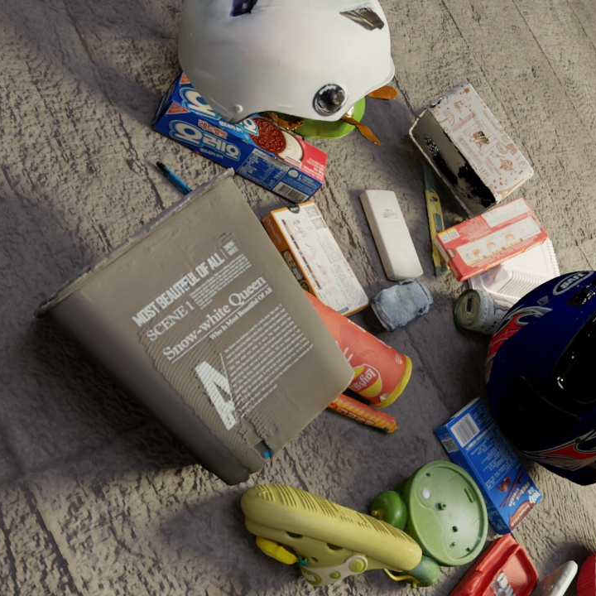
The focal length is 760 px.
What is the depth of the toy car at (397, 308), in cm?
98.2
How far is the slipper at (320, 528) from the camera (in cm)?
74.7
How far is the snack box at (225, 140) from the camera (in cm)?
92.2
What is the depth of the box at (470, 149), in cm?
119.3
